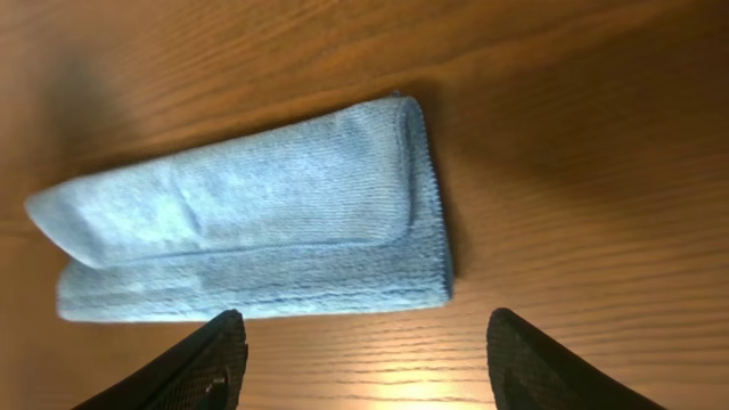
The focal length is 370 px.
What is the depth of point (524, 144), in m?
0.176
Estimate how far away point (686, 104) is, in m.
0.152
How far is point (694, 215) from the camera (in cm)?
15.0
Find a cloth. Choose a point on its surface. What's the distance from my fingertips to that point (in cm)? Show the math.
Where the fingertips would meet: at (360, 339), depth ≈ 9.5 cm
Cloth: at (277, 222), depth ≈ 21.5 cm
Ahead = object depth − fingertip depth = 21.5 − 9.5 = 12.0 cm
Right of the fingertips ≈ -4.8 cm
Down from the fingertips ≈ -2.4 cm
Distance = √(ahead² + right² + down²) = √(12.0² + (-4.8)² + (-2.4)²) = 13.1 cm
